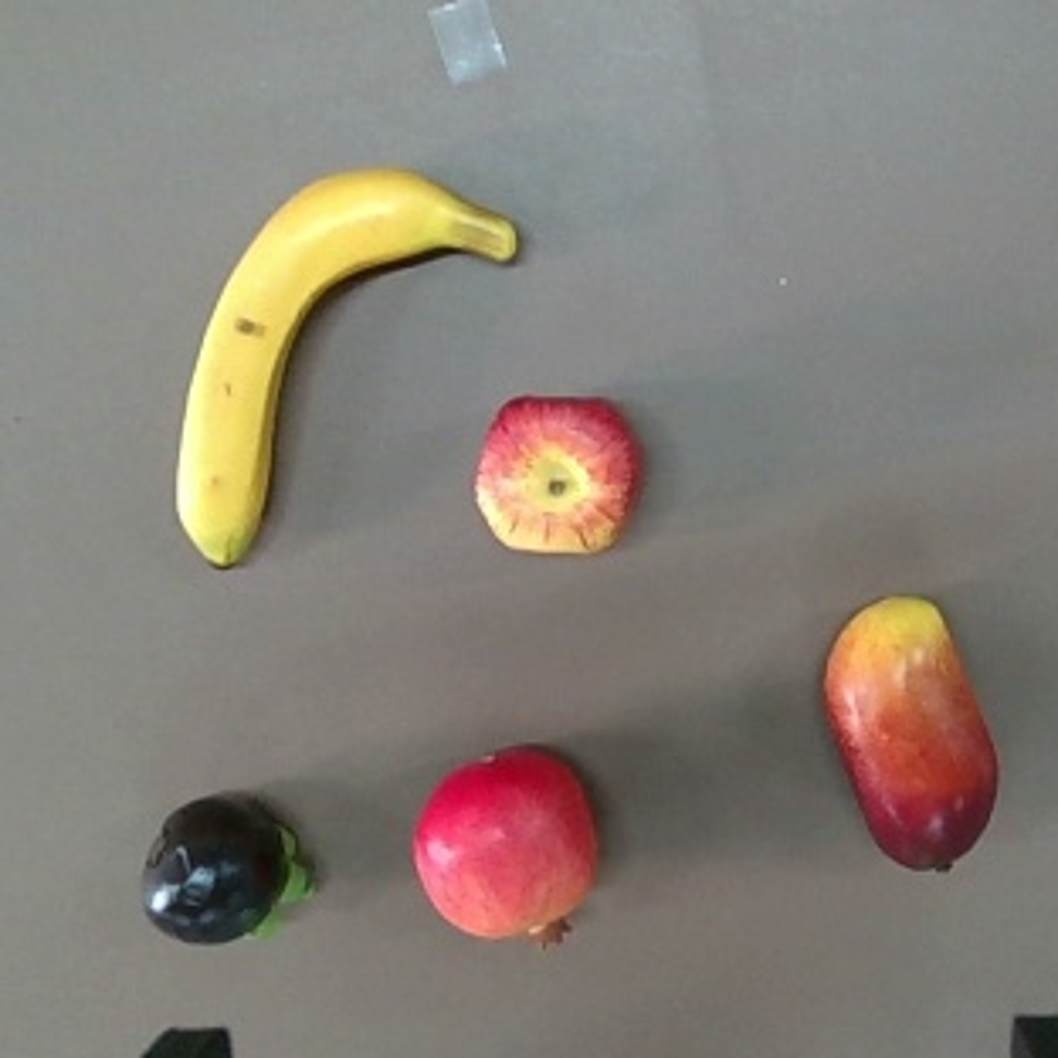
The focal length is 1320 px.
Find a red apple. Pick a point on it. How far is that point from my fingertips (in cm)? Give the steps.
Where the fingertips would meet: pixel (633, 1050), depth: about 16.4 cm
Red apple: pixel (557, 462), depth: about 51.1 cm
Ahead = object depth - fingertip depth = 51.1 - 16.4 = 34.7 cm
Right of the fingertips: about -5.1 cm
Down from the fingertips: about -9.8 cm
Distance = sqrt(ahead^2 + right^2 + down^2) = sqrt(34.7^2 + (-5.1)^2 + (-9.8)^2) = 36.4 cm
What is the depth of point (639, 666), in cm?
59.2
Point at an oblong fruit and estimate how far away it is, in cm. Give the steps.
Pixel: (913, 734)
Opposite edges: (862, 607), (958, 857)
Apparent size = sqrt((958 - 862)^2 + (857 - 607)^2) = 268 px
Physical size: about 11.4 cm
Depth = focal length * physical size / apparent size = 1320 * 11.4 / 268 = 56.1 cm
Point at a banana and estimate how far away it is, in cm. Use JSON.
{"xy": [347, 225], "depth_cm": 51.2}
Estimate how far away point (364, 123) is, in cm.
53.8
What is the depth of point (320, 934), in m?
0.621
